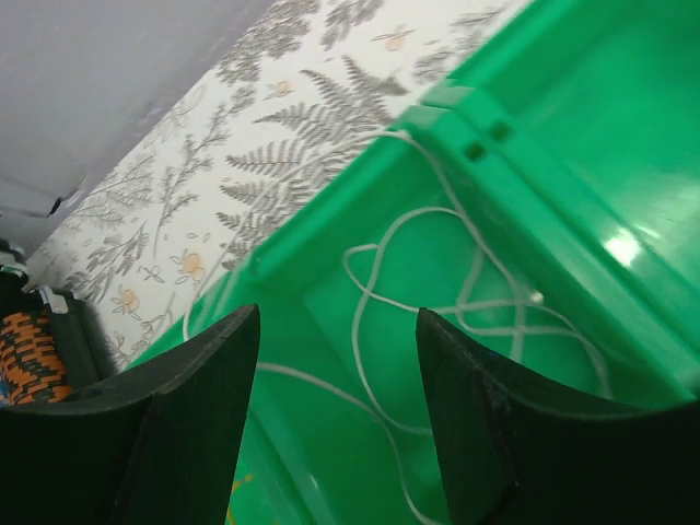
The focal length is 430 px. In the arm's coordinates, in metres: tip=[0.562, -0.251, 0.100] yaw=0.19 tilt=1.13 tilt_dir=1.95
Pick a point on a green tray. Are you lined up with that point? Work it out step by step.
Green tray: at (562, 131)
Where the gripper would land if lowered straight down: (394, 330)
Gap right in the picture ≈ 0.084 m
Gap up in the picture ≈ 0.090 m
Picture right, in the arm's axes = (cos(yaw), sin(yaw)) = (cos(0.19), sin(0.19)) = (0.982, 0.189)
Picture up, in the arm's axes = (-sin(yaw), cos(yaw)) = (-0.189, 0.982)
Move = gap right · picture right + gap up · picture up = 0.084 · (0.982, 0.189) + 0.090 · (-0.189, 0.982) = (0.065, 0.104) m
Target = tip + move = (0.562, -0.251) + (0.065, 0.104) = (0.627, -0.147) m
Length of the move = √(0.065² + 0.104²) = 0.123 m
Lined up (within 0.02 m)? 0.123 ≥ 0.02, so no
